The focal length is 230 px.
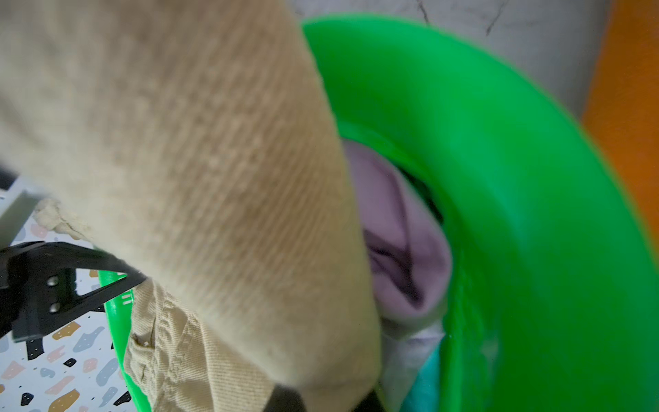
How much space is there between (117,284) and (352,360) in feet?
0.797

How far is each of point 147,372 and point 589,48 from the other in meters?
0.335

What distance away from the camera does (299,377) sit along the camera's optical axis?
55 mm

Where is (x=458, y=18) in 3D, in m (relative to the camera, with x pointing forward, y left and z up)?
(0.106, -0.061, 0.080)

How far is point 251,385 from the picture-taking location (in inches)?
3.27

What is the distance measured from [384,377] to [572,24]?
141mm

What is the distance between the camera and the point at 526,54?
3.70 inches

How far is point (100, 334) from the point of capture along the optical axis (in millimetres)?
557

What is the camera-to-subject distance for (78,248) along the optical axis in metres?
0.193

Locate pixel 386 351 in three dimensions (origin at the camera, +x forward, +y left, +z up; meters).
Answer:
(0.082, -0.022, -0.048)

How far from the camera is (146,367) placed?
20.3 cm

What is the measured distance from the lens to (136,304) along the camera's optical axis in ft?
0.733

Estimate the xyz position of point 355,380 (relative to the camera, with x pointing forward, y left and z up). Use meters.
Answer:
(0.057, -0.007, -0.040)

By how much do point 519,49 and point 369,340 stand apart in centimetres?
12.0

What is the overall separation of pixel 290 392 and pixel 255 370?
0.107 feet

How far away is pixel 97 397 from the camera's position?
571 millimetres

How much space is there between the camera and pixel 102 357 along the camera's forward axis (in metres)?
0.566
